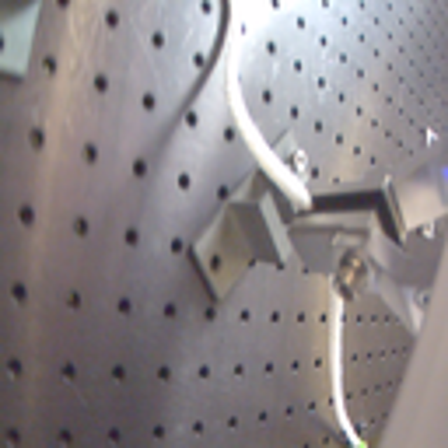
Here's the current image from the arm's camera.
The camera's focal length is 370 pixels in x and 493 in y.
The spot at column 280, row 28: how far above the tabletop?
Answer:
0 millimetres
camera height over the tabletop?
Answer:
165 millimetres
